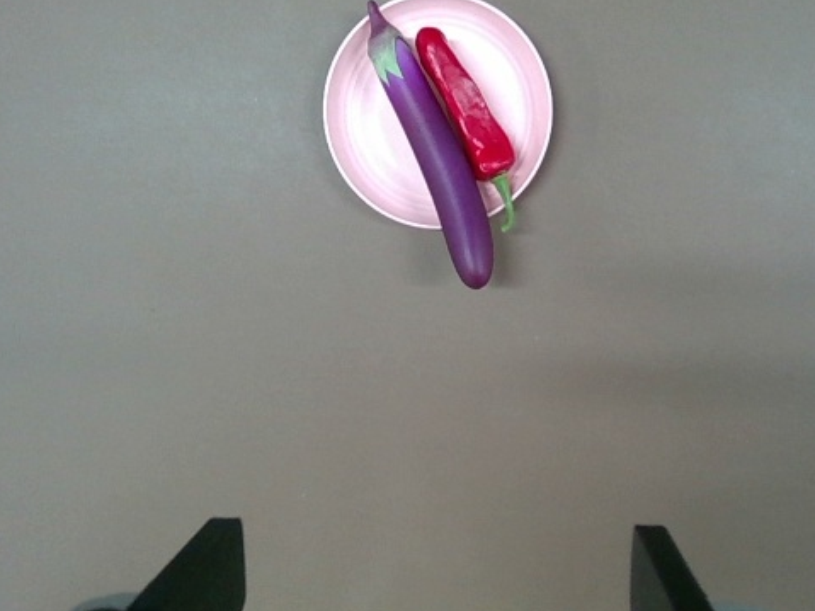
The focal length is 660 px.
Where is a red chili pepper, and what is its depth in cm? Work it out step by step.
Location: (487, 145)
Edges: (429, 27), (511, 197)
Size in the image = √((511 − 429)² + (197 − 27)²) = 189 px
Physical size ≈ 15.4 cm
Depth = focal length × physical size / size in the image = 660 × 15.4 / 189 = 53.8 cm
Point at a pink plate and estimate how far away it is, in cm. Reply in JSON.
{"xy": [375, 157], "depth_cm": 59.5}
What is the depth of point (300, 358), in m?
0.64
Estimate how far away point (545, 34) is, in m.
0.58
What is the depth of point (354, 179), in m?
0.58
